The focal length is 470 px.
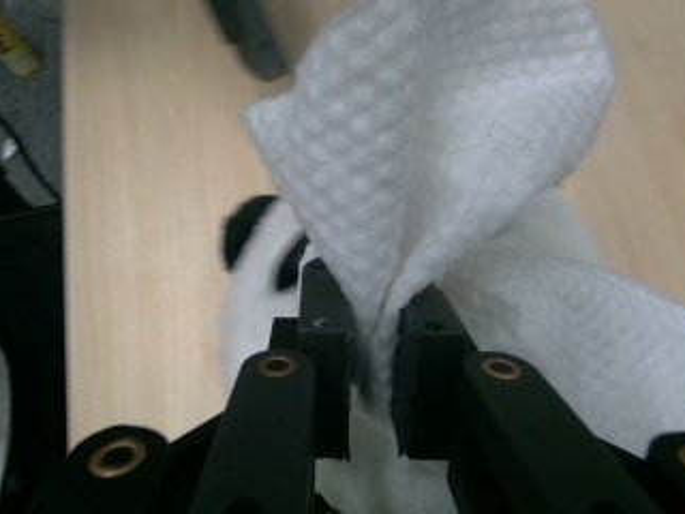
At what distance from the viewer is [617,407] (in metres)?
0.10

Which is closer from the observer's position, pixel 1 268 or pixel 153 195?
pixel 153 195

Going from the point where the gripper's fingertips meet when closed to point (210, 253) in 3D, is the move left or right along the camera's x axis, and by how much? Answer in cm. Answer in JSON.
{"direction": "left", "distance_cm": 7.0}

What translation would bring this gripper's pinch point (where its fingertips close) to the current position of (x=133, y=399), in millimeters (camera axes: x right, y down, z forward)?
(-101, 61, 103)

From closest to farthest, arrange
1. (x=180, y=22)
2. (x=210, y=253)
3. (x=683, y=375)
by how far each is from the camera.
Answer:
1. (x=683, y=375)
2. (x=210, y=253)
3. (x=180, y=22)

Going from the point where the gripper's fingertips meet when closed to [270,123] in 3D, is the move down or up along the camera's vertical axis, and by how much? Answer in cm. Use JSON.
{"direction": "up", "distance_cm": 3.1}

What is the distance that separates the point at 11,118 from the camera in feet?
3.30

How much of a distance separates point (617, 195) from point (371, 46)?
0.23 meters

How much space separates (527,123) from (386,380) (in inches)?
2.13

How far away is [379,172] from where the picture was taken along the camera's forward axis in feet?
0.26

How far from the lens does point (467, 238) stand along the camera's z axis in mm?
88

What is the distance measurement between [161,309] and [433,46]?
0.19 metres

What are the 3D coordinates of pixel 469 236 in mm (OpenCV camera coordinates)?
(24, -4, 88)

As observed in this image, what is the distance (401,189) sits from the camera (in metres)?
0.08

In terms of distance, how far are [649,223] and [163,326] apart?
25.5cm

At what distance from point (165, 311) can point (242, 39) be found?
13.6 cm

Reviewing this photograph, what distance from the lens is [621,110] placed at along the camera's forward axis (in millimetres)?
271

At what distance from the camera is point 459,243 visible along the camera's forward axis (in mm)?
88

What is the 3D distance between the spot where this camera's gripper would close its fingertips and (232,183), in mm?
158

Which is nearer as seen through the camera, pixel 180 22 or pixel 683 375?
pixel 683 375

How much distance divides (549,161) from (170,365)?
7.62 inches

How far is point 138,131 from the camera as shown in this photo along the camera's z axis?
258 millimetres

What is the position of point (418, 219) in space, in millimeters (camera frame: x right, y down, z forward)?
(14, -7, 89)

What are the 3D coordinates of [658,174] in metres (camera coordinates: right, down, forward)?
(0.169, -0.044, 0.259)

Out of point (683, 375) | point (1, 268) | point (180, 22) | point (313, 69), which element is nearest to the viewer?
point (313, 69)

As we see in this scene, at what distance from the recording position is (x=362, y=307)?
0.09 meters
